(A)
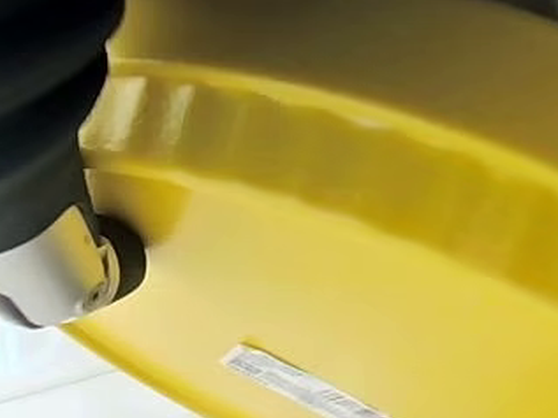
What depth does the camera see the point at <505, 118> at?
8.2cm
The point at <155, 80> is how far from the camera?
8.9cm
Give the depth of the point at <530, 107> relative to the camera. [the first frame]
8.3cm
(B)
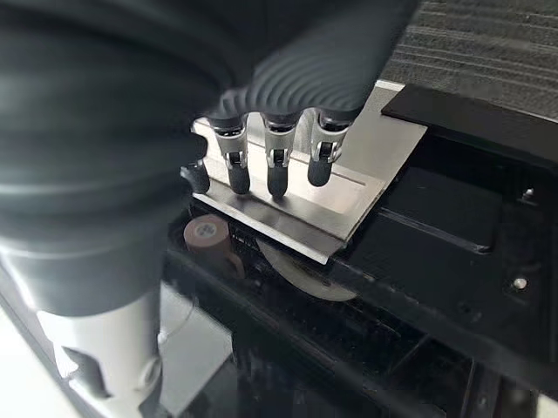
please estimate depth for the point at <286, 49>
6.6cm
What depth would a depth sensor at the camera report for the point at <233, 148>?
14.7cm
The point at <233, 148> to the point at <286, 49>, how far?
8.4cm
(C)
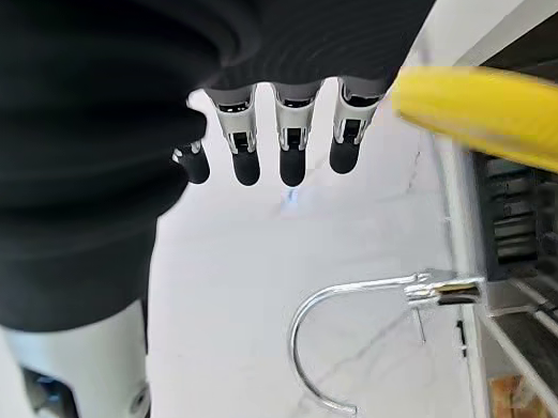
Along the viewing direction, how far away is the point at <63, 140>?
5.1cm
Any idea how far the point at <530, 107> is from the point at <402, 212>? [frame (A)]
2.6cm
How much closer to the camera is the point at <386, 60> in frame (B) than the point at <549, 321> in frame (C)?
29.3cm
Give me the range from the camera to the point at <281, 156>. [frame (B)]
15.5cm
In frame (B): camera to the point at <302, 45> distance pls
6.6cm
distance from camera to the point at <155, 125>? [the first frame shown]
8.7cm
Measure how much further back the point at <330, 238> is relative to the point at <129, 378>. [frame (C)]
56.1cm
